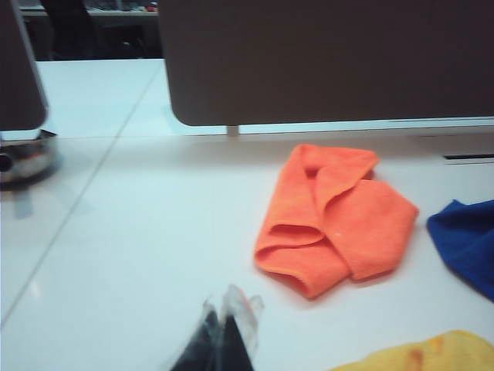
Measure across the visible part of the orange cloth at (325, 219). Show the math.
Actual size: about 14.5 cm
Edges: (272, 200), (404, 247)
Size in the image = sqrt((404 - 272)^2 + (247 - 200)^2) = 140 px
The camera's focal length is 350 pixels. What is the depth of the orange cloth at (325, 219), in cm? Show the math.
Distance = focal length * actual size / size in the image = 350 * 14.5 / 140 = 36.2 cm
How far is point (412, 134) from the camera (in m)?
0.619
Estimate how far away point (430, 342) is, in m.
0.237
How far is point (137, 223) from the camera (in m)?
0.392
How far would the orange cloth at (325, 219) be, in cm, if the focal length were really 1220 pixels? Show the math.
Distance = focal length * actual size / size in the image = 1220 * 14.5 / 140 = 126.4 cm
